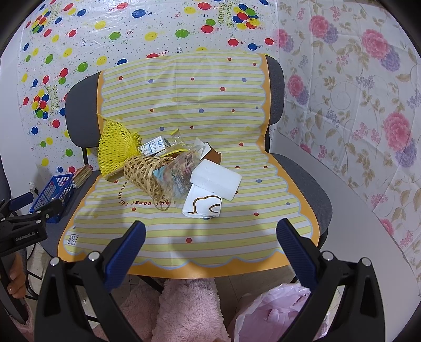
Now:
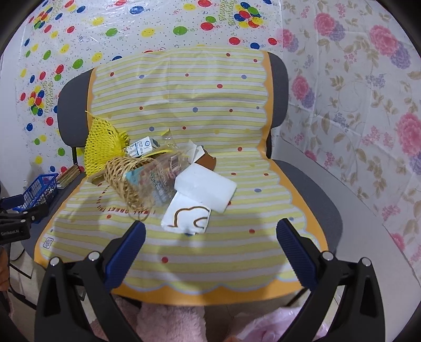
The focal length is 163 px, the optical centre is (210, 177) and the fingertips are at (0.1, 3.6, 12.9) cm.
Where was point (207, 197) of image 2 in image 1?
[218, 188]
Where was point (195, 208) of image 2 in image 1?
[209, 197]
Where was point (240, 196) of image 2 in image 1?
[244, 186]
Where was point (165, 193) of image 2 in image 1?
[183, 186]
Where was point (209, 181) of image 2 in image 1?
[219, 175]
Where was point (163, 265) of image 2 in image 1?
[187, 245]
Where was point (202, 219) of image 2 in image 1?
[216, 205]
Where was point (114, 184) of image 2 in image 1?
[138, 181]
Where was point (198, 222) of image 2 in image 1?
[213, 208]
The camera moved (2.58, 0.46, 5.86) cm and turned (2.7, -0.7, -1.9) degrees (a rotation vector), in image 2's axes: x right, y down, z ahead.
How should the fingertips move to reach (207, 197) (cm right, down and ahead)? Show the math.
Match in image 1: (218, 188)
Lens distortion: small
Without the rotation = (218, 188) rotated by (-2.7, 0.7, 1.9) degrees = (220, 196)
Parallax in x = 220 − 207 = 13 px
Pixels from centre = 220 − 210 = 10 px
Depth = (focal length × move right − pixels from centre × move ahead) ÷ parallax = (163 × 2.58 − 10 × 5.86) ÷ 13 = (420.54 − 58.6) ÷ 13 = 361.94 ÷ 13 = 27.8 cm
Right of the camera = (x − centre x) × depth ÷ focal length = (207 − 210) × 27.8 ÷ 163 = -0.5 cm
Down from the camera = (y − centre y) × depth ÷ focal length = (197 − 177) × 27.8 ÷ 163 = 3.4 cm
Offset = (right, down, depth) − fingertips = (-0.5, 3.4, 27.8) − (0.1, 3.6, 12.9) = (-0.6, -0.2, 14.9) cm
Would the fingertips close on that exact spot? no
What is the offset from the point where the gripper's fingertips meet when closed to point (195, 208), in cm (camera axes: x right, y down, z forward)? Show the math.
Match in image 1: (209, 197)
Lens distortion: small
Without the rotation = (209, 197) rotated by (-2.7, 0.7, 1.9) degrees = (210, 205)
Parallax in x = 210 − 195 = 15 px
Pixels from centre = 210 − 210 = 0 px
Depth = (focal length × move right − pixels from centre × move ahead) ÷ parallax = (163 × 2.58 − 0 × 5.86) ÷ 15 = (420.54 − 0) ÷ 15 = 420.54 ÷ 15 = 28.0 cm
Right of the camera = (x − centre x) × depth ÷ focal length = (195 − 210) × 28.0 ÷ 163 = -2.6 cm
Down from the camera = (y − centre y) × depth ÷ focal length = (208 − 177) × 28.0 ÷ 163 = 5.3 cm
Offset = (right, down, depth) − fingertips = (-2.6, 5.3, 28.0) − (0.1, 3.6, 12.9) = (-2.7, 1.7, 15.1) cm
Would the fingertips close on that exact spot? no
